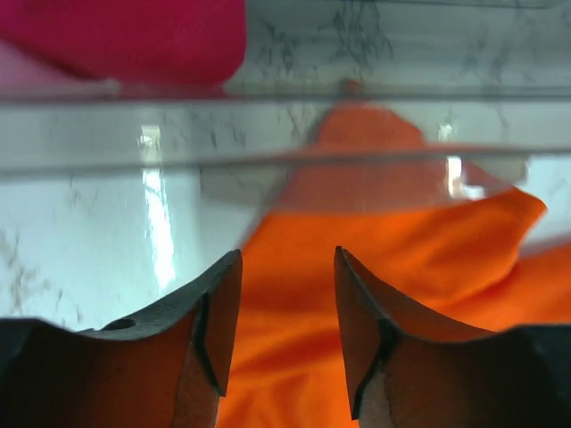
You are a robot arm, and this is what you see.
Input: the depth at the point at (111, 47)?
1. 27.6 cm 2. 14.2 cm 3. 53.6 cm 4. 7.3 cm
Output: 2
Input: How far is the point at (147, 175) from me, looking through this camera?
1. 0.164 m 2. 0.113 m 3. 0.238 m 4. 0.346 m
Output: 1
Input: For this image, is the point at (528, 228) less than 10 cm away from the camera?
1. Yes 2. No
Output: 2
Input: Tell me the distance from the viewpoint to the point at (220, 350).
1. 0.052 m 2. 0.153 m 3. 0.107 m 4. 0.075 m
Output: 3
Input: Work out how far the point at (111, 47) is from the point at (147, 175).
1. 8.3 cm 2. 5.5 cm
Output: 2
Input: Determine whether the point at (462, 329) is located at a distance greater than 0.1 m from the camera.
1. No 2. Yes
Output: 1
